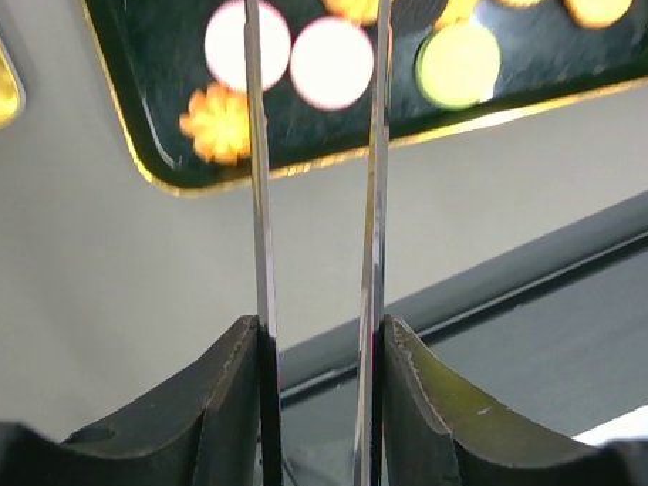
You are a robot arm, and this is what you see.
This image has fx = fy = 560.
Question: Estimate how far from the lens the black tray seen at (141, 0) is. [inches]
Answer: Depth: 11.3 in.

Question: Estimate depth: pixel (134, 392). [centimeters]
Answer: Pixel (134, 392) sits about 35.7 cm away.

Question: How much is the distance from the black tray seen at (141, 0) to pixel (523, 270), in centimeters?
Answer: Best guess: 28.0 cm.

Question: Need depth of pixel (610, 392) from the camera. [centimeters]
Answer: 39.2 cm, roughly.

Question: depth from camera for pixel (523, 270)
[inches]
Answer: The camera is 14.5 in from pixel (523, 270).

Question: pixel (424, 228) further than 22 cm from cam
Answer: Yes.

